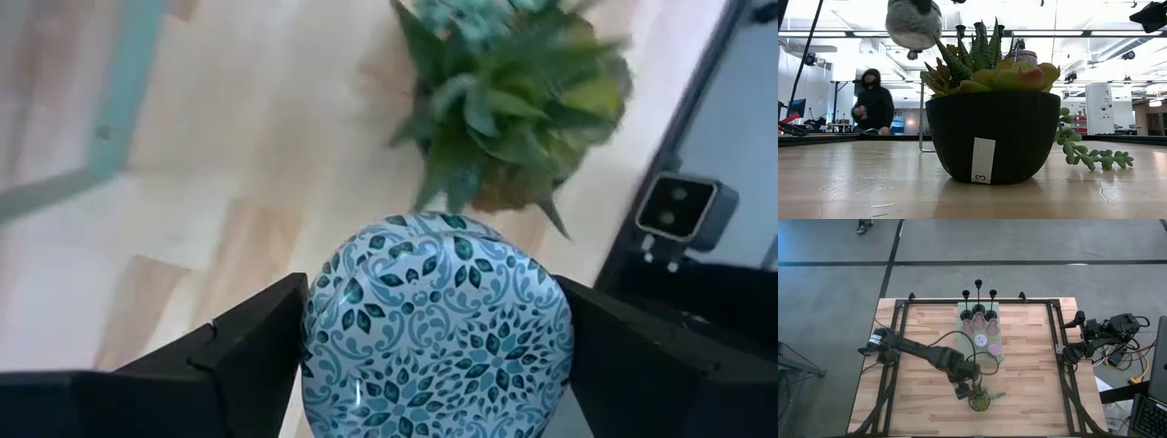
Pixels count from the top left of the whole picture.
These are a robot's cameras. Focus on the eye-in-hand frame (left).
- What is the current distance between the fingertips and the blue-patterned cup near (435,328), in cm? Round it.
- 3 cm.
